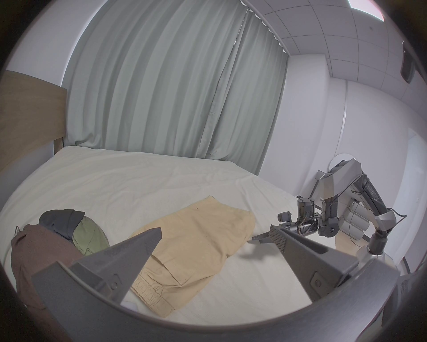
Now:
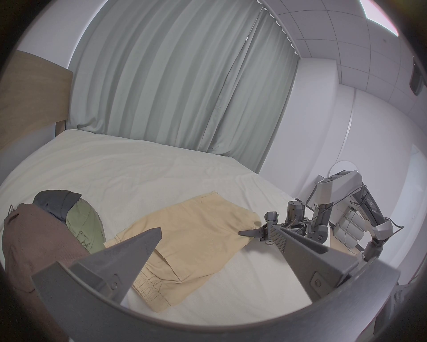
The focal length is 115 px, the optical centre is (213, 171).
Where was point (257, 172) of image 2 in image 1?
[257, 174]
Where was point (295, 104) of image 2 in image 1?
[288, 103]
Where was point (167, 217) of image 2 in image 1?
[169, 229]
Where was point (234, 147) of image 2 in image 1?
[232, 151]
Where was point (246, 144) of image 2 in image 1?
[243, 147]
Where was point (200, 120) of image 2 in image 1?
[196, 127]
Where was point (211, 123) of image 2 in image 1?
[207, 129]
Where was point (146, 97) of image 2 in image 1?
[141, 109]
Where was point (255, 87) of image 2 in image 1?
[247, 89]
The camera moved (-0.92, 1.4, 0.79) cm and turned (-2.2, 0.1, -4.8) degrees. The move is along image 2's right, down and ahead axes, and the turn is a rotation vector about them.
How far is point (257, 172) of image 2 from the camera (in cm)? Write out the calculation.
Same point in image 1: (257, 174)
Lens distortion: small
Corrected for the turn = (257, 174) rotated by (2.2, -0.1, 4.8) degrees = (257, 173)
Parallax in y = 173 − 172 = 1 px, too small to triangulate
Estimated depth ≈ 214.9 cm
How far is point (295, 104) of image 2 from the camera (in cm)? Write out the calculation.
Same point in image 1: (288, 103)
Lens distortion: too large to triangulate
Estimated depth ≈ 165.1 cm
